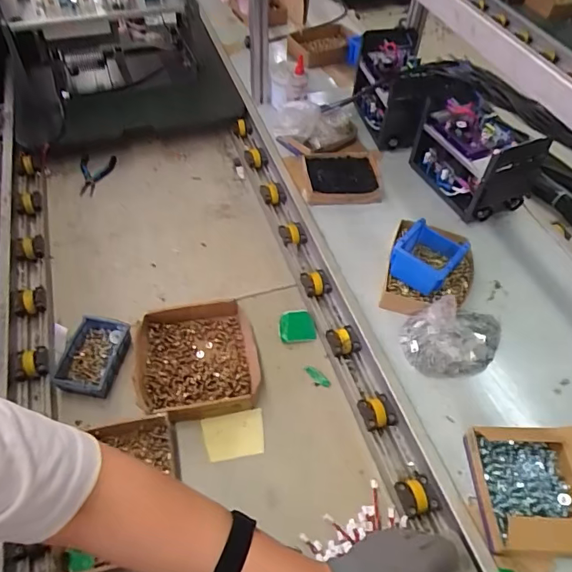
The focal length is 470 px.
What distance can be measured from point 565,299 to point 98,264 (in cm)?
99.0

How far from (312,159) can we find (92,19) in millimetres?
629

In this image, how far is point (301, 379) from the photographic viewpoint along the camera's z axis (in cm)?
89.3

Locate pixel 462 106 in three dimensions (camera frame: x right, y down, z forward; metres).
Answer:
(0.385, -0.393, 1.028)

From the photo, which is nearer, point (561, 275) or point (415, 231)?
point (415, 231)

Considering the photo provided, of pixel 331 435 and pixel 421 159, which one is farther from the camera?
pixel 421 159

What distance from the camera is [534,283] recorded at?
0.978 metres

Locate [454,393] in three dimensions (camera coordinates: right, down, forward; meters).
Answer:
(0.287, 0.185, 0.804)

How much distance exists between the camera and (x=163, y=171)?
1.235 m

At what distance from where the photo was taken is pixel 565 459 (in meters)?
0.710

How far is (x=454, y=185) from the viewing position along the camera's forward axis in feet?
3.522

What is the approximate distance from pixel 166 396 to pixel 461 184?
77.4 cm

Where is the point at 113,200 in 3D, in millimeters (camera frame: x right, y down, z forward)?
(-420, -209, 1148)

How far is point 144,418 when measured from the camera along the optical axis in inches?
31.12

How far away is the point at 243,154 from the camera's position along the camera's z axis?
1245mm

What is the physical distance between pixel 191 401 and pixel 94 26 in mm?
945

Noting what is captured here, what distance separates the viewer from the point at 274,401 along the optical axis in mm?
868

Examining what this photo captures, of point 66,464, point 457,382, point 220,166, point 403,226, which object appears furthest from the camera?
point 220,166

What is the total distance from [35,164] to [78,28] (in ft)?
1.135

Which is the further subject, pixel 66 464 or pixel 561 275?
pixel 561 275

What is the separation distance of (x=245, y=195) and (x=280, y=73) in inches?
12.78

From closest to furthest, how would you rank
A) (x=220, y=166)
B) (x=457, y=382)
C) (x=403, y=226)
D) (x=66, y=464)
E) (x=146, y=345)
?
(x=66, y=464), (x=457, y=382), (x=146, y=345), (x=403, y=226), (x=220, y=166)

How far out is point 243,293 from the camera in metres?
1.011
